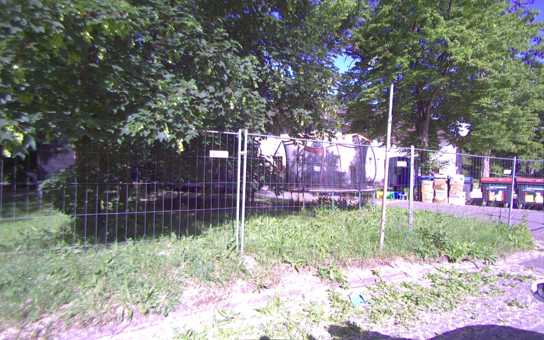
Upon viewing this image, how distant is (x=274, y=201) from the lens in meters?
12.4

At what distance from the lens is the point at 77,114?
2752mm

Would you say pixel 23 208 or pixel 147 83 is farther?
pixel 23 208

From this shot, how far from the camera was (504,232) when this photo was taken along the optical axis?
6206 millimetres

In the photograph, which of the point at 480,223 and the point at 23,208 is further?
the point at 23,208

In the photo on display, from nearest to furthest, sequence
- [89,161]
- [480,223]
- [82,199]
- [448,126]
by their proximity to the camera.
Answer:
1. [82,199]
2. [89,161]
3. [480,223]
4. [448,126]

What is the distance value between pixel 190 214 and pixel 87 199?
3417 millimetres

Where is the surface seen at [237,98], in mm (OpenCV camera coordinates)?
(-626, -1196, 4697)

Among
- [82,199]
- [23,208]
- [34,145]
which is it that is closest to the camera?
[34,145]

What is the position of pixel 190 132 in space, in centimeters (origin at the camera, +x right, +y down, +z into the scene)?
(-93, -43, 311)

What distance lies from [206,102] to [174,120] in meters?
0.62

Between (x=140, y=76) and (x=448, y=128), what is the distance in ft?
63.3

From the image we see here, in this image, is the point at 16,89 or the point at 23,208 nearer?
the point at 16,89

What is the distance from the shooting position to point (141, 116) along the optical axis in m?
2.88

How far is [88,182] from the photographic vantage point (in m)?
4.72

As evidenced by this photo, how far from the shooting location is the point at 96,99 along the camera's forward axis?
116 inches

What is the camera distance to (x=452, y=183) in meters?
14.7

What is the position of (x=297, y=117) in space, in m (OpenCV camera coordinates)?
(0.49, -1.08, 5.77)

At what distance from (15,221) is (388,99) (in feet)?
26.9

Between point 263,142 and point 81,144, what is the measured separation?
34.1 metres

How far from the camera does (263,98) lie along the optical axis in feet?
16.2

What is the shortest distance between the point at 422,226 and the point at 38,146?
600 centimetres

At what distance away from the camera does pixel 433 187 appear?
15171 mm
